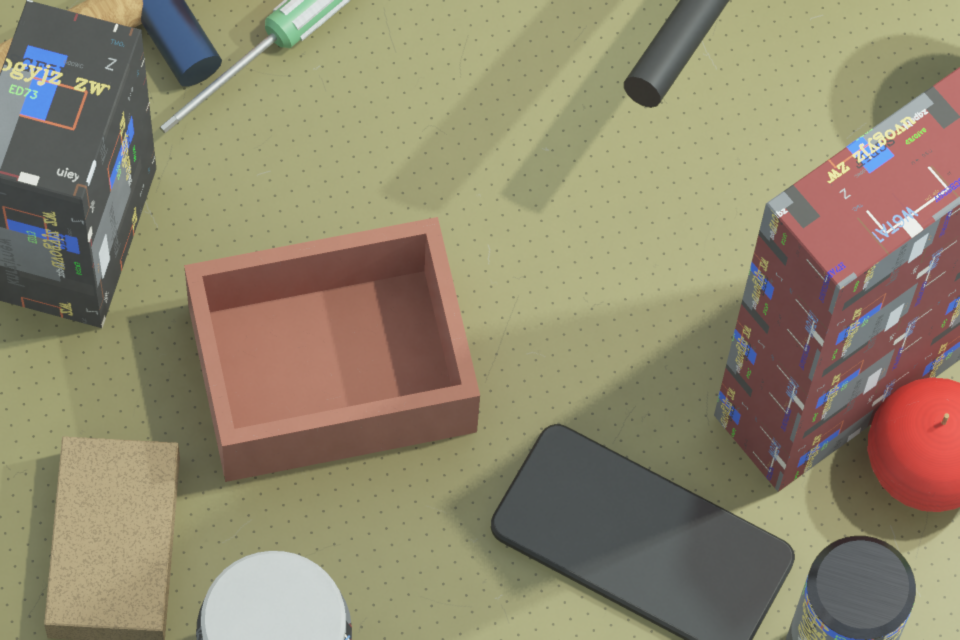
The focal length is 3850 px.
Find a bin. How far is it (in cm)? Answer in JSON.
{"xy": [332, 349], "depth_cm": 204.3}
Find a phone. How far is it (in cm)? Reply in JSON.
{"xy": [641, 539], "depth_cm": 200.2}
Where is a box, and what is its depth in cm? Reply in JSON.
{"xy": [112, 540], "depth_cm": 197.6}
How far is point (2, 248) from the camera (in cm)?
198.0
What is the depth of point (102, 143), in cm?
190.5
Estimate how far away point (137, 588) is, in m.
1.97
